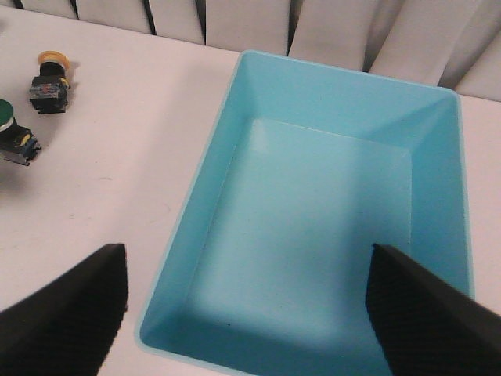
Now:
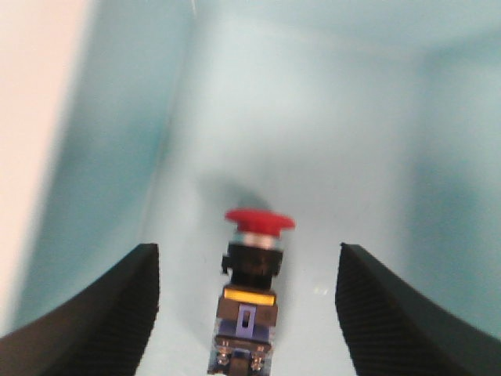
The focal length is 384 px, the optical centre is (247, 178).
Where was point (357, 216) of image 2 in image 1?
[330, 211]
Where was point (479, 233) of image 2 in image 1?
[397, 225]
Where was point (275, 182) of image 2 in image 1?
[286, 191]
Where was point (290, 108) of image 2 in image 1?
[294, 156]
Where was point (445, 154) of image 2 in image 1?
[377, 184]
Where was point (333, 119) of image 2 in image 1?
[317, 163]
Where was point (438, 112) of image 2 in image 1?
[373, 164]
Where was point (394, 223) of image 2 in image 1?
[350, 216]
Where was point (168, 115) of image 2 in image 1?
[231, 154]
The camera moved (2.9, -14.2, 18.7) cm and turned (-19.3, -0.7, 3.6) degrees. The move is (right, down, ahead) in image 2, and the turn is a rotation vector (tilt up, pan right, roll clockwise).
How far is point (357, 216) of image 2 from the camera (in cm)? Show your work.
Match in image 1: (330, 211)
Lens distortion: small
With the camera's turn undone = (330, 211) rotated by (19.3, 0.7, -3.6) degrees = (335, 74)
Shift in y = 74 − 216 = -142 px
Pixels from centre = 74 − 178 = -104 px
Depth = (focal length × move down − pixels from centre × move ahead) ÷ shift = (384 × (-14.2) − (-104) × 18.7) ÷ (-142) = (-5452.8 − (-1944.8)) ÷ (-142) = -3508 ÷ (-142) = 24.7 cm
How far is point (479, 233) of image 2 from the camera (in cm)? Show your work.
Match in image 1: (397, 225)
Lens distortion: small
With the camera's turn undone = (397, 225) rotated by (19.3, 0.7, -3.6) degrees = (404, 84)
Shift in y = 84 − 233 = -149 px
Pixels from centre = 84 − 178 = -94 px
Depth = (focal length × move down − pixels from centre × move ahead) ÷ shift = (384 × (-14.2) − (-94) × 18.7) ÷ (-149) = (-5452.8 − (-1757.8)) ÷ (-149) = -3695 ÷ (-149) = 24.8 cm
